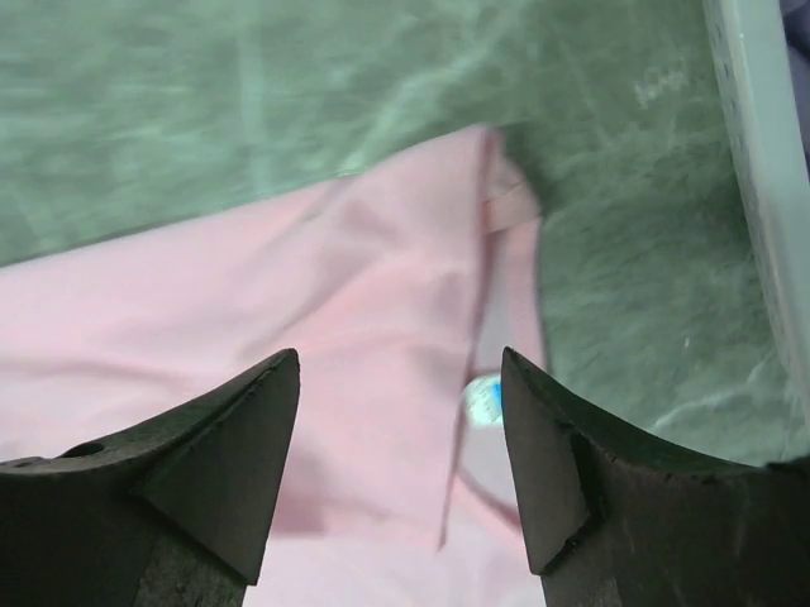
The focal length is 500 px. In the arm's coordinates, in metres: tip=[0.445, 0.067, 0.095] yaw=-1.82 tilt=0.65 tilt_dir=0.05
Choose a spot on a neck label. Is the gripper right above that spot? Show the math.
Neck label: at (482, 398)
Spot straight below the gripper: (445, 296)
Offset right in the picture: about 0.019 m
Offset up in the picture: about -0.049 m
Picture right, in the arm's axes = (cos(yaw), sin(yaw)) = (cos(-1.82), sin(-1.82)) = (-0.247, -0.969)
Picture up, in the arm's axes = (-sin(yaw), cos(yaw)) = (0.969, -0.247)
Move = offset right * picture right + offset up * picture up = 0.019 * (-0.247, -0.969) + (-0.049) * (0.969, -0.247) = (-0.052, -0.006) m
Goal = tip + move = (0.445, 0.067) + (-0.052, -0.006) = (0.393, 0.061) m
Length of the move = sqrt((-0.052)^2 + (-0.006)^2) = 0.052 m
Lined up (within 0.02 m)? 0.052 >= 0.02, so no
